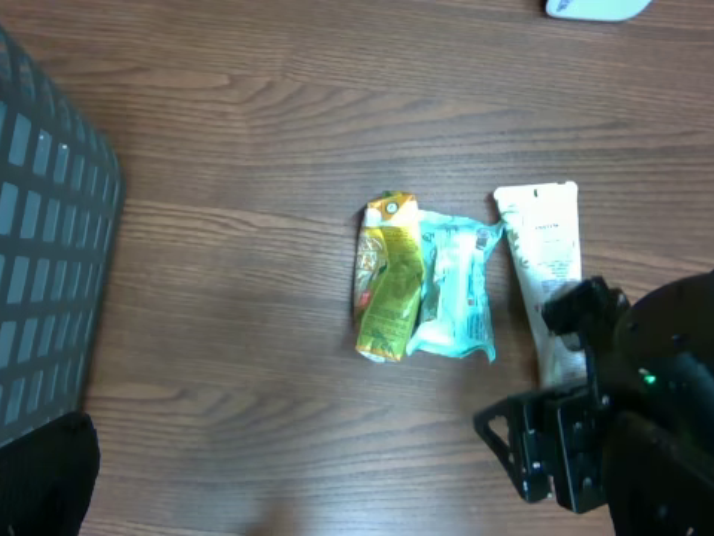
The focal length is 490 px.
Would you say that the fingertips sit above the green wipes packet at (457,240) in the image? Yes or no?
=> no
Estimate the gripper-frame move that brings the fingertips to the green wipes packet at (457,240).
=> 9.5 cm right, then 8.3 cm down, then 30.2 cm forward
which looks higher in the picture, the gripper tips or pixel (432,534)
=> the gripper tips
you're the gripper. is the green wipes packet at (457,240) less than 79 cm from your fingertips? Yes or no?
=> yes
